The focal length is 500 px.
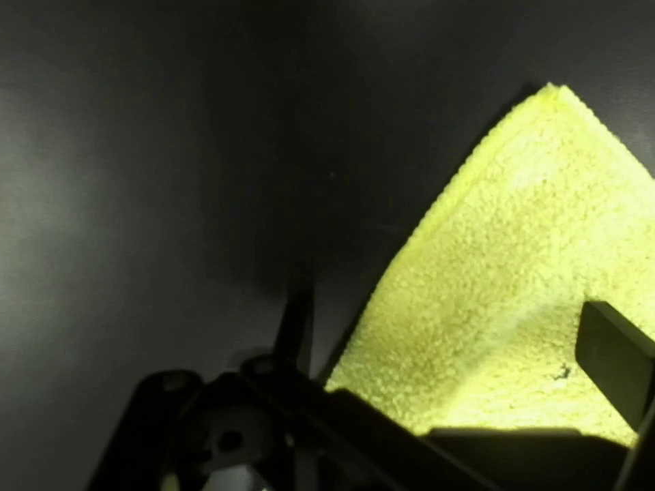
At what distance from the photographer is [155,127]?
0.149 meters

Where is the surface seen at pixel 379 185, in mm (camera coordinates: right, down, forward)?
(16, -19, 153)

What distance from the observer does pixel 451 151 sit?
0.493 feet

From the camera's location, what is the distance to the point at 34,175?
0.153 metres

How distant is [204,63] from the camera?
0.475 ft

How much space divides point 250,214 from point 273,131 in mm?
26

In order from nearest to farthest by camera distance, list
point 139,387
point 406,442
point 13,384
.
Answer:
point 406,442 < point 139,387 < point 13,384

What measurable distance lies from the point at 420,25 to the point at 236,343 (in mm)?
113

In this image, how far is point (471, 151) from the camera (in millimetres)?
150

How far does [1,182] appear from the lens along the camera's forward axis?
0.503 feet

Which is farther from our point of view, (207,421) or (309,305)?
(309,305)

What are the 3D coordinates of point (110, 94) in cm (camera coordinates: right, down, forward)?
(-6.2, -4.3, 14.7)

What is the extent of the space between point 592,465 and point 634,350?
0.052 meters

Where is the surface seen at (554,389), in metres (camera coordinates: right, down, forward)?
(0.076, 0.048, 0.165)

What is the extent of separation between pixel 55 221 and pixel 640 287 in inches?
7.25

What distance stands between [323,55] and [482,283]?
83 mm

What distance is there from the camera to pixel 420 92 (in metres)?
0.146

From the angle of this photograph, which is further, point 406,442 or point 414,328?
point 414,328

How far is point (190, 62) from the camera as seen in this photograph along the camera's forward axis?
0.474 ft

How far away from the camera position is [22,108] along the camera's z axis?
5.83 inches

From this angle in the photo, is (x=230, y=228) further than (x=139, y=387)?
Yes

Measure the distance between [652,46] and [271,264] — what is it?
0.428 feet

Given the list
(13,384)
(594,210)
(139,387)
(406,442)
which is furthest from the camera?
(13,384)
